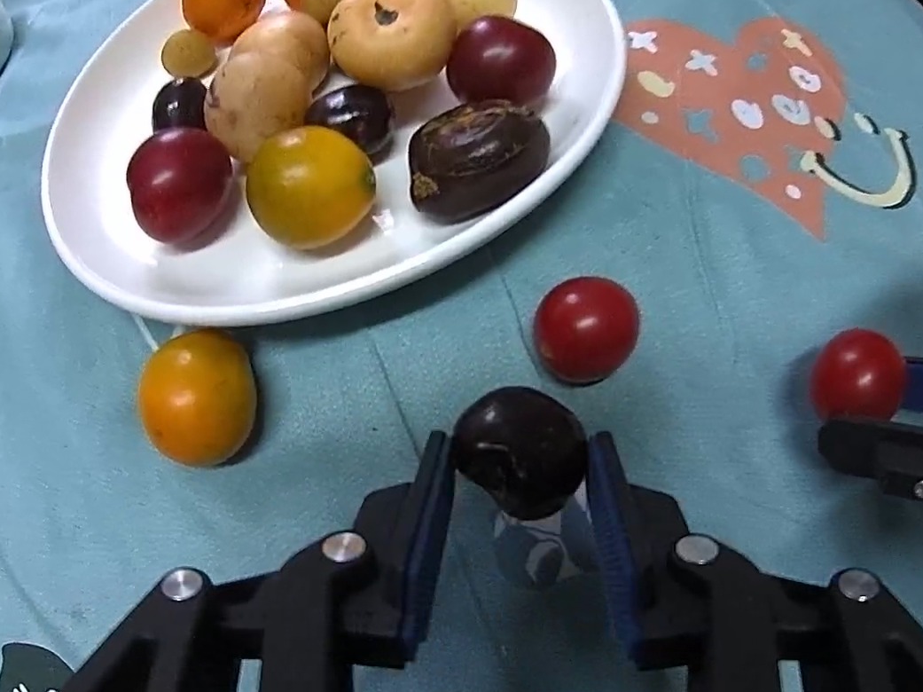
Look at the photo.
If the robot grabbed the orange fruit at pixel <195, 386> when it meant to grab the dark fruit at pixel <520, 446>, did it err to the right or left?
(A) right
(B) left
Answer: (B)
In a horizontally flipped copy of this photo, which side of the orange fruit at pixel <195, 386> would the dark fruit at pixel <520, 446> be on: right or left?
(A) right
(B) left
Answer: (B)
